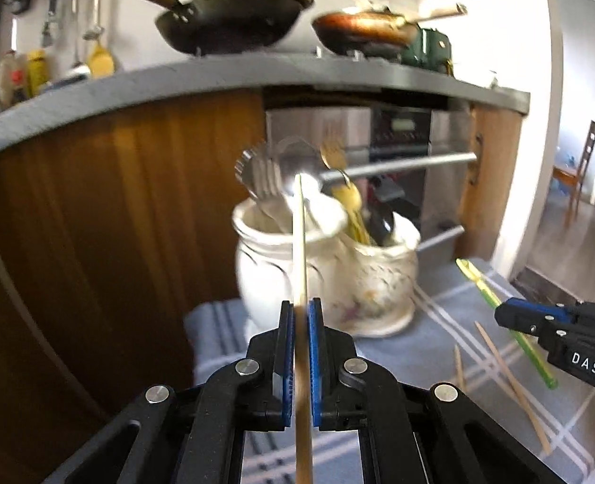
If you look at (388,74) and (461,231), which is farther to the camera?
(461,231)

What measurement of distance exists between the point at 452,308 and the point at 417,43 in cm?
112.4

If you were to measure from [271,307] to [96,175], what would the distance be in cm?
30.6

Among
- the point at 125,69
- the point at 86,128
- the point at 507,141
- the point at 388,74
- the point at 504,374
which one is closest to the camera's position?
the point at 504,374

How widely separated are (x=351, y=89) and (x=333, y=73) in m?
0.204

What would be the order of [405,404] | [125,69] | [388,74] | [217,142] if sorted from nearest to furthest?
[405,404] → [217,142] → [388,74] → [125,69]

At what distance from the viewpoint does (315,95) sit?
49.2 cm

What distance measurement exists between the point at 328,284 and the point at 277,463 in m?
0.156

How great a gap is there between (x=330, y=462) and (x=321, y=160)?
25.0cm

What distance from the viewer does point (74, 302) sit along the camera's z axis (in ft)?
1.211

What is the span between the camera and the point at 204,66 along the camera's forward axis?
1.003 feet

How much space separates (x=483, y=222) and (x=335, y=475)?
3.352 ft

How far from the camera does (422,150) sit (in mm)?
599

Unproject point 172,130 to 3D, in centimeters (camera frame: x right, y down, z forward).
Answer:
(-17.0, -15.0, 34.9)

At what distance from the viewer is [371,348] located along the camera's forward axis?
0.293 meters

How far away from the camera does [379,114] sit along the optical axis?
1.652ft

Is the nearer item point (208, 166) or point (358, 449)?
point (358, 449)

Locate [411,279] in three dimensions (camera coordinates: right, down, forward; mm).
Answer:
(107, 36, 260)

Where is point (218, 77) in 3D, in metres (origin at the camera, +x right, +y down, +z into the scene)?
(-0.102, -0.209, 0.321)

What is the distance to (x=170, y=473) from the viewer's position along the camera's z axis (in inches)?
1.99

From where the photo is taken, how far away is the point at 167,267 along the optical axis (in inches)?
17.10

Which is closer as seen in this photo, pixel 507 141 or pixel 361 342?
pixel 361 342

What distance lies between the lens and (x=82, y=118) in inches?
10.50
